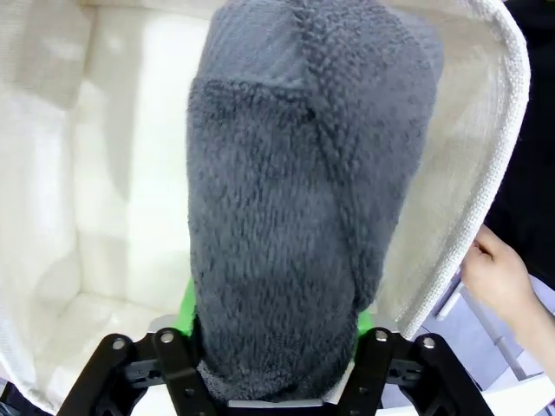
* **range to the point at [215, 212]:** 3 in
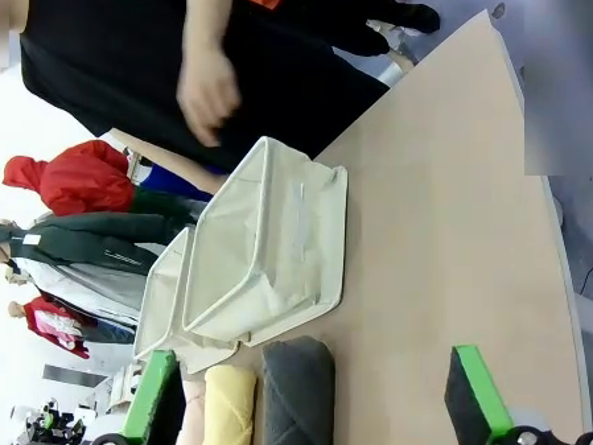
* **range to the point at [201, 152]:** 36 in
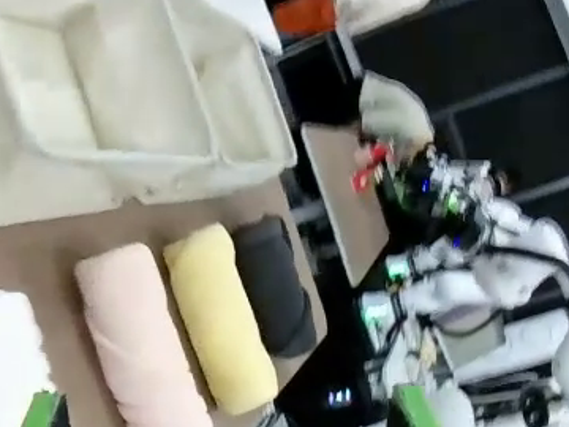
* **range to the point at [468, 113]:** 149 in
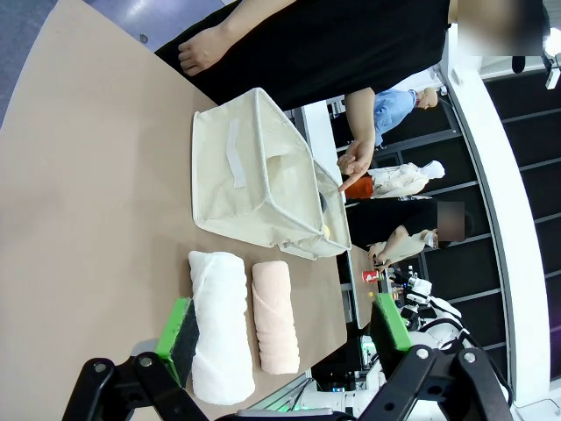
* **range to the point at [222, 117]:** 21 in
